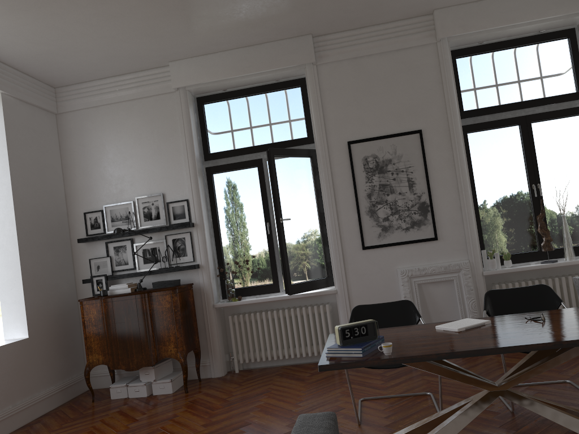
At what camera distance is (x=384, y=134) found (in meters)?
6.01

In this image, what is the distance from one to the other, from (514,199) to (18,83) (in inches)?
239

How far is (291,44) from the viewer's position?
606 cm

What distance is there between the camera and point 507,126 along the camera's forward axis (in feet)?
19.9

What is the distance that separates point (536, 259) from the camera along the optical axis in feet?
19.6

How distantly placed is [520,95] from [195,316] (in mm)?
4789

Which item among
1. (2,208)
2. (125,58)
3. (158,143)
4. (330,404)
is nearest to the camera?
(330,404)

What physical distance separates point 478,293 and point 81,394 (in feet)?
16.5

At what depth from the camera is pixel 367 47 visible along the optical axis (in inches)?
237

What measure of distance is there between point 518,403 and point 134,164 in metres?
5.15

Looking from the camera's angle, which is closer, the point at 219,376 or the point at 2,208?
the point at 2,208

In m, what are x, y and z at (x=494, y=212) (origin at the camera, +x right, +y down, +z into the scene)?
(2.49, -0.19, 6.08)

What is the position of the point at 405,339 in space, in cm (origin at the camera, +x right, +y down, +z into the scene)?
(79, 76, 342)

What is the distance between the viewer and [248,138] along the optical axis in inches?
258

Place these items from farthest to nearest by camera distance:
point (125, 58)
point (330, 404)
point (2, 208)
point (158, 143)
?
point (158, 143) → point (125, 58) → point (2, 208) → point (330, 404)

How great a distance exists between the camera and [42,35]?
519 cm

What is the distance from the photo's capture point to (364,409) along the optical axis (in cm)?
435

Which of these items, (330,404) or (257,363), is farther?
(257,363)

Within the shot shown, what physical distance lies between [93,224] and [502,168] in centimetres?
520

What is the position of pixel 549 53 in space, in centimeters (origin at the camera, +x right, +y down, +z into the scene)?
(313, -209, 602)

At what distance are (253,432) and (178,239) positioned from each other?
9.51 feet

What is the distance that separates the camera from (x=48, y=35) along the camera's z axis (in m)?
5.21
